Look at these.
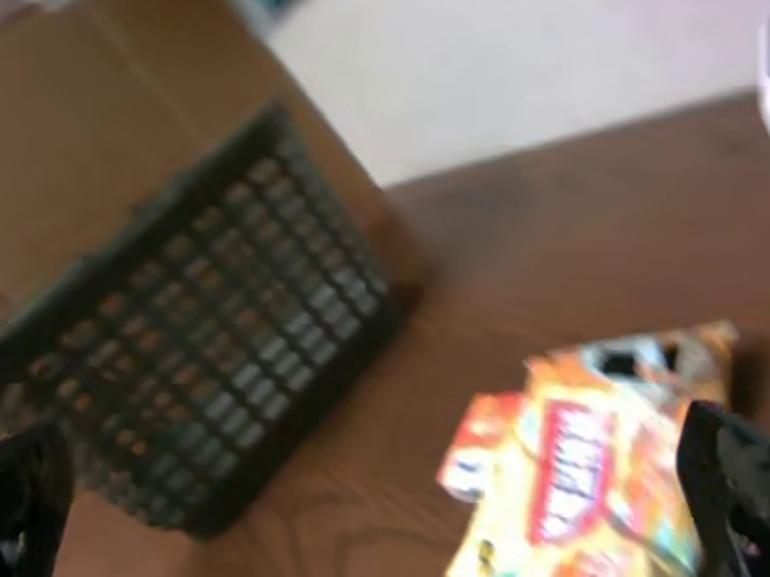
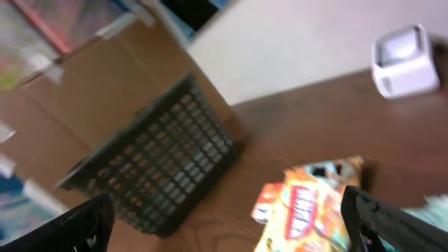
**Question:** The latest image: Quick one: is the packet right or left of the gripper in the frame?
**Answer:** right

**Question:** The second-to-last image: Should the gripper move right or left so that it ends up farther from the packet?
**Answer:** left

